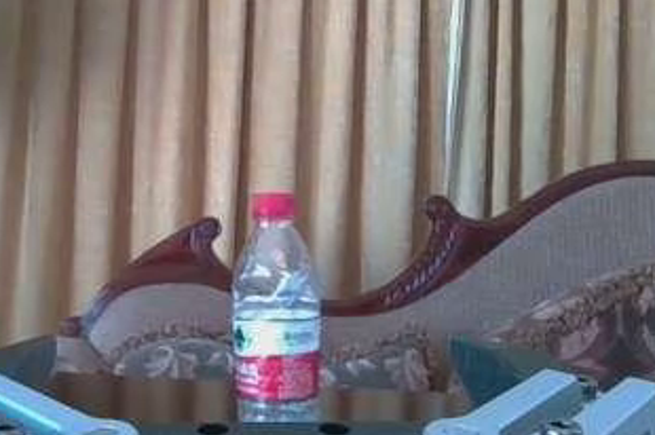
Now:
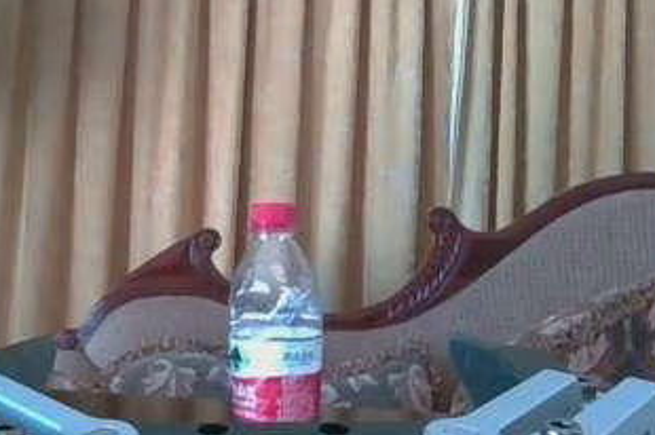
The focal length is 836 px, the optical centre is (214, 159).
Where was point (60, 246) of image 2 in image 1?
[62, 235]
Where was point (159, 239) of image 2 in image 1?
[160, 228]
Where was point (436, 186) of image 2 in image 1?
[432, 174]
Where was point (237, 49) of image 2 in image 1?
[236, 40]
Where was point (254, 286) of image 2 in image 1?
[256, 270]
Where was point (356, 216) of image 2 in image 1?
[354, 204]
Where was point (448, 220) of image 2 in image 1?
[445, 208]
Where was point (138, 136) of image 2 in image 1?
[139, 126]
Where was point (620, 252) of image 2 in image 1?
[612, 238]
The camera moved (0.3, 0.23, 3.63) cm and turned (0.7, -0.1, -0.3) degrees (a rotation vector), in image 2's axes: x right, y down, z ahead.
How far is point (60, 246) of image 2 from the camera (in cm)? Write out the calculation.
In image 1: (62, 235)
Lens distortion: small
Corrected for the turn = (62, 235) rotated by (-0.7, 0.1, 0.3) degrees = (63, 244)
Shift in x = 63 - 60 = 3 px, too small to triangulate
Depth by eye: about 258.6 cm
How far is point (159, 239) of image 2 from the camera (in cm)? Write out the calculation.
In image 1: (160, 228)
Lens distortion: small
Corrected for the turn = (160, 228) rotated by (-0.7, 0.1, 0.3) degrees = (161, 238)
Shift in x = 161 - 159 = 2 px, too small to triangulate
Depth by eye: about 252.0 cm
